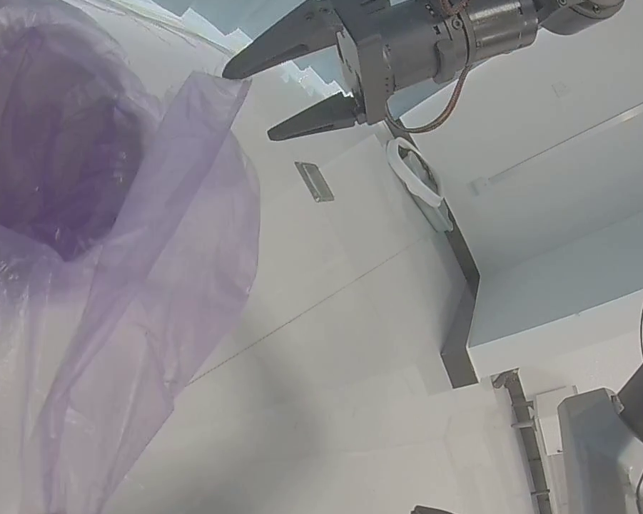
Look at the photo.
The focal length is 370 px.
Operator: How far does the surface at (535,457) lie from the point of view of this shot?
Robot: Maybe 1.797 m.
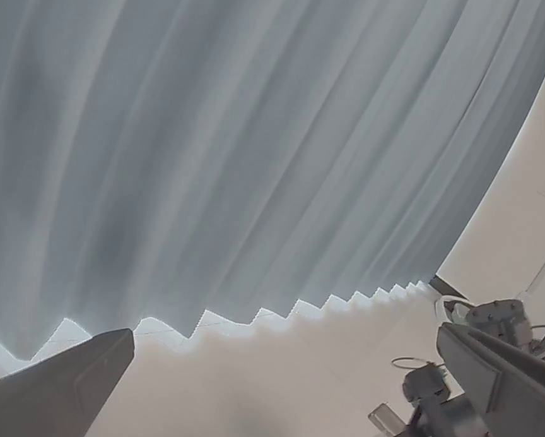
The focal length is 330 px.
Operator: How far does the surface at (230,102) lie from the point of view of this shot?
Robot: Maybe 0.487 m.
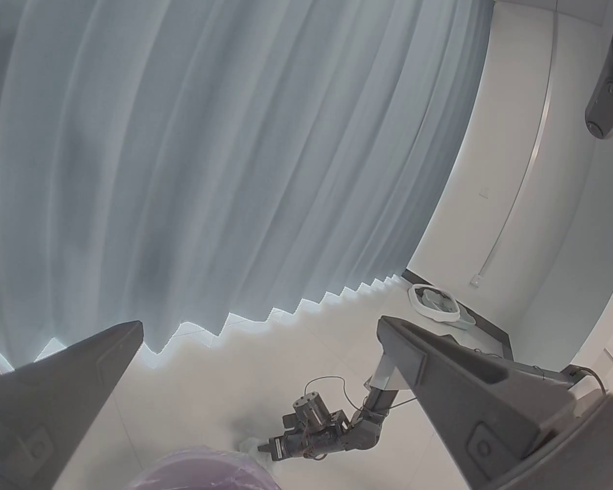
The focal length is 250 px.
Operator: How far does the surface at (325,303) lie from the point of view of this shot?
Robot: Maybe 1.364 m.
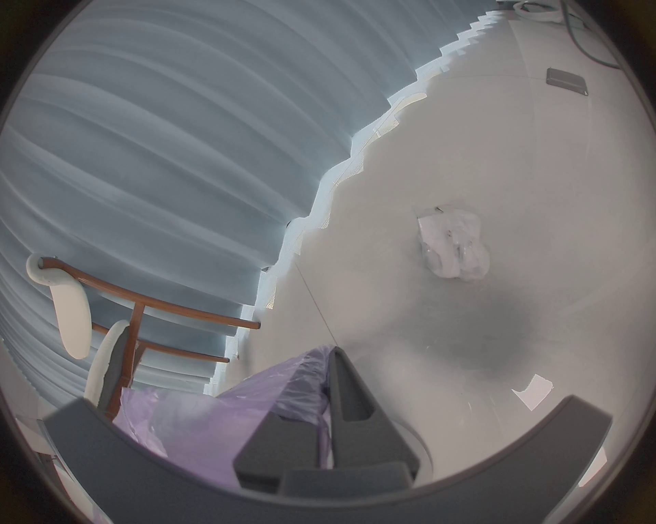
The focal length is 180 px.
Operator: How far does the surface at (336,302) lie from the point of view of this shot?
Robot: Maybe 0.361 m.
